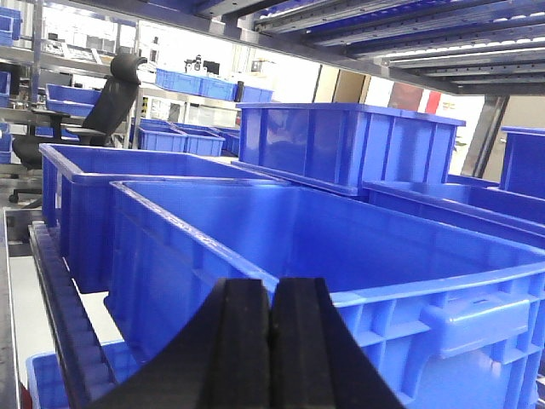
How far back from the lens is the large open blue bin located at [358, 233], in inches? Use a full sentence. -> From the lens, the large open blue bin located at [358, 233] is about 23.7 inches away.
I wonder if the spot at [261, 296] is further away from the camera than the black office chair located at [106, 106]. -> no
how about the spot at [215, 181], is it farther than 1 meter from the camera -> no
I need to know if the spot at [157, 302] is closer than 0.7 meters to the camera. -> yes
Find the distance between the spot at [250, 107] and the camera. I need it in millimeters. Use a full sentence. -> The camera sees the spot at [250, 107] at a depth of 1112 millimeters.
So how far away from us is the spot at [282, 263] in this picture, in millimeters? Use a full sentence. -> The spot at [282, 263] appears at a camera distance of 720 millimeters.
